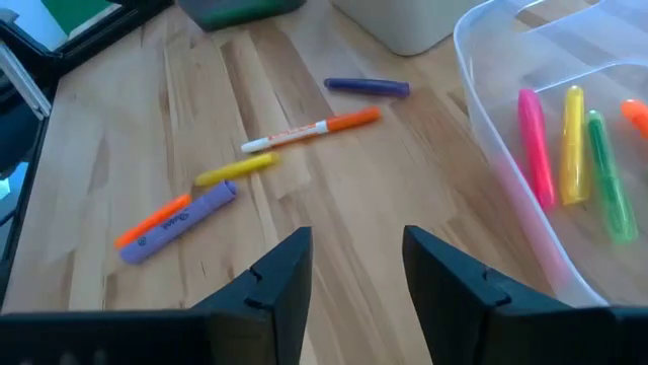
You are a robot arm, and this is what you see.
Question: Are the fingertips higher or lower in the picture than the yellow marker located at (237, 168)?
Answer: The fingertips are lower in the picture.

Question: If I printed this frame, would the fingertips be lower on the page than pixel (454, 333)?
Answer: No.

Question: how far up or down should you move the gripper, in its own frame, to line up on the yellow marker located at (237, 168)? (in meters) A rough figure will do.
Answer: It's 0.04 meters down.

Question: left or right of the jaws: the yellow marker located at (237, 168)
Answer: Left, that's it.

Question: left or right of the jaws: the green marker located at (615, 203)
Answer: Right, that's it.

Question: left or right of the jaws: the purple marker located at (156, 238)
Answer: Left, that's it.

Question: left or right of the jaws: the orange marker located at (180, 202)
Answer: Left, that's it.

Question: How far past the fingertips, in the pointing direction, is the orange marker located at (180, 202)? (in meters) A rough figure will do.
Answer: I'd say 0.19 meters.

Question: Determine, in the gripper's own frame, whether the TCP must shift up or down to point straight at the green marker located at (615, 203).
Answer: In the gripper frame, the vertical direction toward the green marker located at (615, 203) is down.

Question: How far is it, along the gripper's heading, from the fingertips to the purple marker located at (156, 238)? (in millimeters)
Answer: I'd say 164 millimeters.

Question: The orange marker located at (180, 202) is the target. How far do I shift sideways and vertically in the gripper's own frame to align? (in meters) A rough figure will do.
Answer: It's 0.15 meters left and 0.07 meters down in the gripper's frame.

